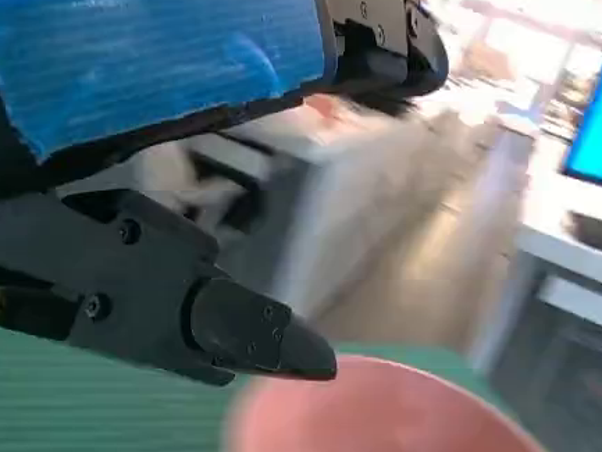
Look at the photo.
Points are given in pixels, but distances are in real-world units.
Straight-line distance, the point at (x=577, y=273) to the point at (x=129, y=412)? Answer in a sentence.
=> That's roughly 0.931 metres.
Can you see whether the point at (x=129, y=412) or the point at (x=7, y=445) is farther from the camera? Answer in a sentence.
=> The point at (x=129, y=412), it's more distant.
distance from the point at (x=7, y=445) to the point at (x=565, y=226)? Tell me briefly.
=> About 1.063 metres apart.
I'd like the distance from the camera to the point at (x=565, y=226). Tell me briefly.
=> Approximately 1.103 metres.
